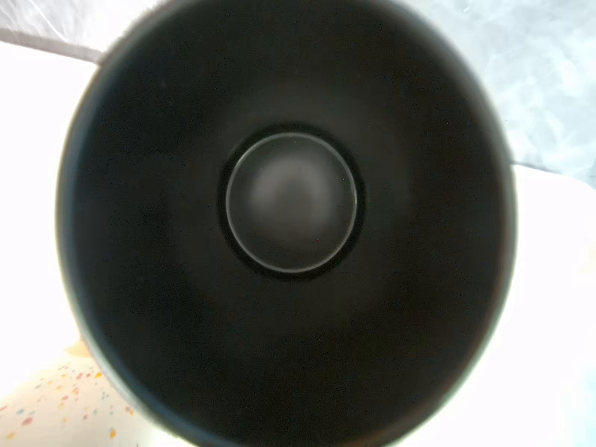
Checking: how far is the spot at (x=18, y=208) from my camera right now?
Answer:
It's roughly 14.7 centimetres from the lens.
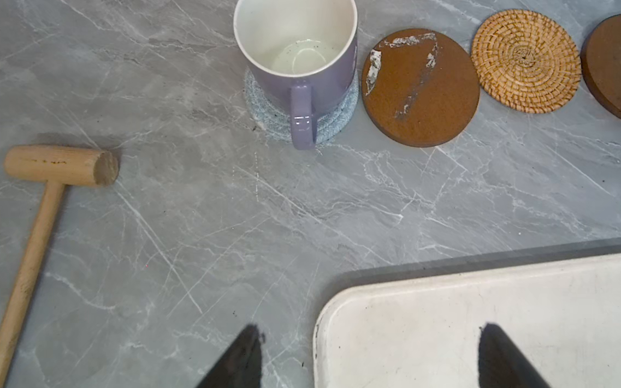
Checking: how far is the spot at (x=88, y=144) from my camera right now?
Answer:
It's roughly 35.4 centimetres from the lens.
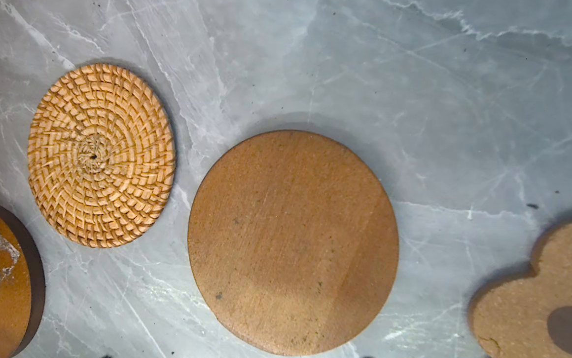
Checking: how far is the spot at (x=569, y=99) from my camera right now?
Answer:
It's roughly 16.7 centimetres from the lens.
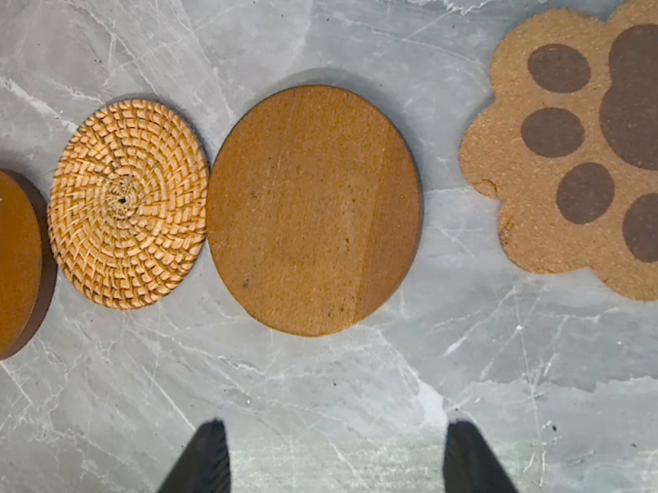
Checking: how far is the spot at (x=611, y=158) from my camera right now?
Answer:
It's roughly 20.8 centimetres from the lens.
